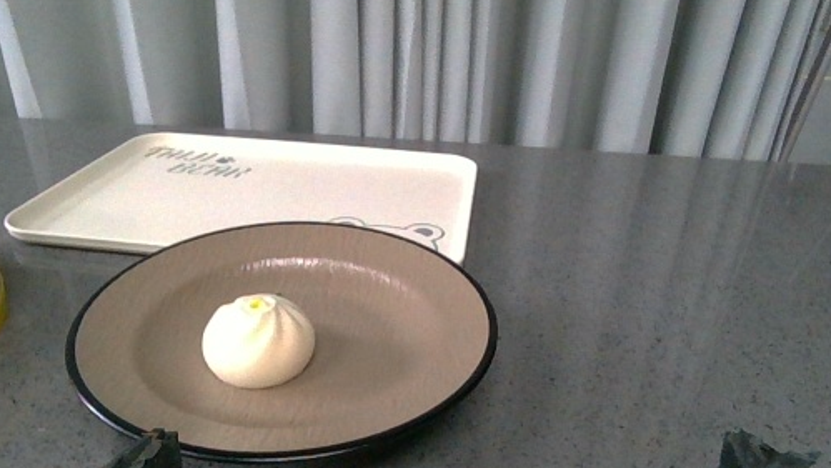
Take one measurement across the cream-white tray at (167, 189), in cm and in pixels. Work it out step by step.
Real size ≈ 38.2 cm
Opposite edges: (48, 189), (472, 202)
Apparent size = √((472 − 48)² + (202 − 189)²) = 424 px
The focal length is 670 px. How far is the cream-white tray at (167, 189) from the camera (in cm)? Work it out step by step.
Depth = focal length × real size / apparent size = 670 × 38.2 / 424 = 60.4 cm
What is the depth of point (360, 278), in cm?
41.8
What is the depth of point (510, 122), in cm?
78.7
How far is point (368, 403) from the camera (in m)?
0.316
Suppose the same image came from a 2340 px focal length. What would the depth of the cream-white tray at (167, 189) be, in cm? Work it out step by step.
Depth = focal length × real size / apparent size = 2340 × 38.2 / 424 = 210.8 cm
